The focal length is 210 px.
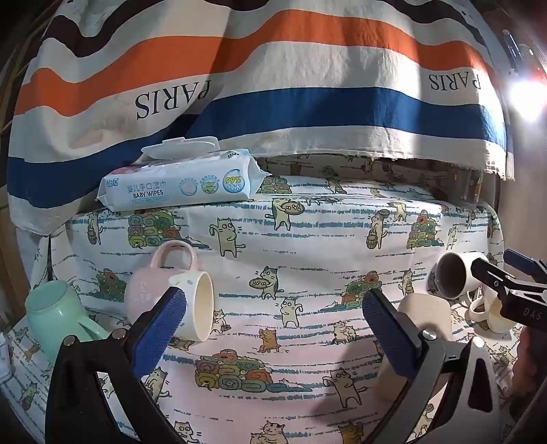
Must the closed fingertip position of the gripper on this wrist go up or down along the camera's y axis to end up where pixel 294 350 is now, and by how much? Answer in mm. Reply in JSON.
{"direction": "down", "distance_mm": 101}

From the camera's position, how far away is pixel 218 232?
0.242 metres

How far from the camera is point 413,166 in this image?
417mm

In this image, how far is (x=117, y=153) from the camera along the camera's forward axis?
0.212 metres

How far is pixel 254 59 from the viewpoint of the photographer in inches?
8.65

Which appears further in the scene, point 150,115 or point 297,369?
point 150,115

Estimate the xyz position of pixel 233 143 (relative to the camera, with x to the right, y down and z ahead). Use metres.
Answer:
(-0.057, -0.126, 0.294)

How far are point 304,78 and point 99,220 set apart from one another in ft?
1.149

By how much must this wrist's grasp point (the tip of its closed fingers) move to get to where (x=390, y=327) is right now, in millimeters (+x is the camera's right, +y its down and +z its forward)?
(51, 8, -58)

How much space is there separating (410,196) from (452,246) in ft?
0.442

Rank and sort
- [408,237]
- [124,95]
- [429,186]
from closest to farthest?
[124,95]
[408,237]
[429,186]

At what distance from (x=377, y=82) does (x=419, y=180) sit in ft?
0.962

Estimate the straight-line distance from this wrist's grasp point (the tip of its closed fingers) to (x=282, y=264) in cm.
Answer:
13.4

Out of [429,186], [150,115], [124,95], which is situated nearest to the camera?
[124,95]

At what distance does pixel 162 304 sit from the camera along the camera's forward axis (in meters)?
0.085

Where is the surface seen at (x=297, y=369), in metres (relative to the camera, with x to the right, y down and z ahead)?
(0.026, 0.141, 0.174)

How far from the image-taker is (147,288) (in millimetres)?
186

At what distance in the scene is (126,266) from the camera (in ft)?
0.778

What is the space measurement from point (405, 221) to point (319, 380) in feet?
0.792

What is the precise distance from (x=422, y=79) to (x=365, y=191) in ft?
0.842

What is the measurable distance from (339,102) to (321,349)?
33.3 cm

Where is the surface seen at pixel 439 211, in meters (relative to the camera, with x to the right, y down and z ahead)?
(0.283, -0.028, 0.271)

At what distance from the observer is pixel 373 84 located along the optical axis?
230 mm

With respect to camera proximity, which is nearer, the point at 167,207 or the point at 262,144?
the point at 167,207

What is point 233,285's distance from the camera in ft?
0.879

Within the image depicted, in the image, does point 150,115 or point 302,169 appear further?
point 302,169

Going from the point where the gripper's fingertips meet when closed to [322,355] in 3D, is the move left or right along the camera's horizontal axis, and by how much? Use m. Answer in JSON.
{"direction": "right", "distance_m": 0.056}
